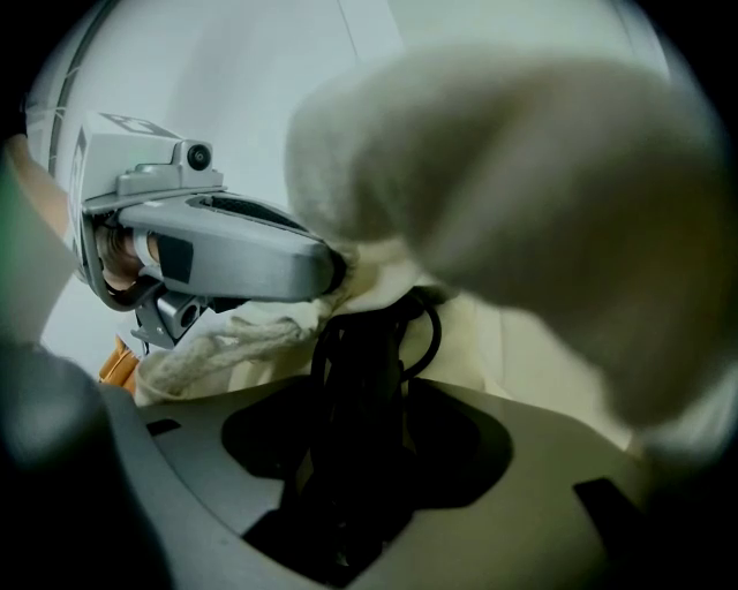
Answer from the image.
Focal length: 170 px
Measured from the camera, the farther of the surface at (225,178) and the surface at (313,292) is the surface at (225,178).
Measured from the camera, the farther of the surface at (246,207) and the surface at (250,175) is the surface at (250,175).
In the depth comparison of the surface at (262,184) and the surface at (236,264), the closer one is the surface at (236,264).
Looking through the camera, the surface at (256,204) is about 94 mm away.
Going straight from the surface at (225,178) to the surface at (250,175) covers 82 mm.
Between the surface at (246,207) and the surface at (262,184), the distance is 360 mm.
